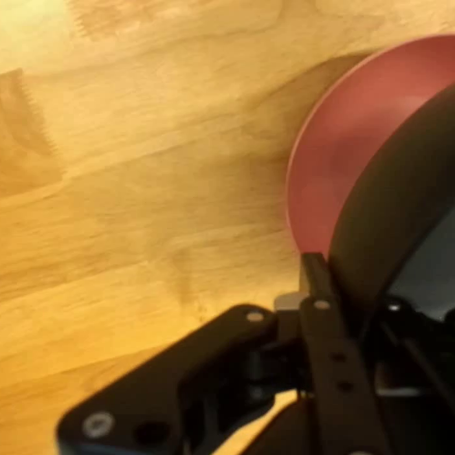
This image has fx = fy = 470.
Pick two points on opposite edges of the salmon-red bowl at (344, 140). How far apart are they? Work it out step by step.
True size ≈ 14.0 cm
Opposite edges: (287, 217), (452, 34)
Apparent size = sqrt((452 - 287)^2 + (217 - 34)^2) = 246 px
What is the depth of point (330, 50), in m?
0.308
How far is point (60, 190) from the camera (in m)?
0.343
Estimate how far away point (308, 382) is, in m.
0.092
